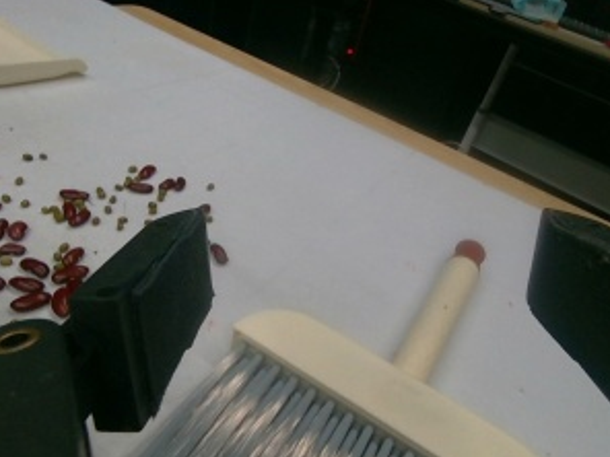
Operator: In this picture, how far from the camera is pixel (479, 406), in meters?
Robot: 0.233 m
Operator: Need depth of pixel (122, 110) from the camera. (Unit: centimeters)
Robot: 39.4 cm
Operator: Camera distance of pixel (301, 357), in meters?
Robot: 0.209 m
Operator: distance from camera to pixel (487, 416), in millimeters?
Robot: 229 mm
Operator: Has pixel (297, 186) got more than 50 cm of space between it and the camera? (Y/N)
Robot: N
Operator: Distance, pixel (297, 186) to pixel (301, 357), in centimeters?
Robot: 17.9 cm
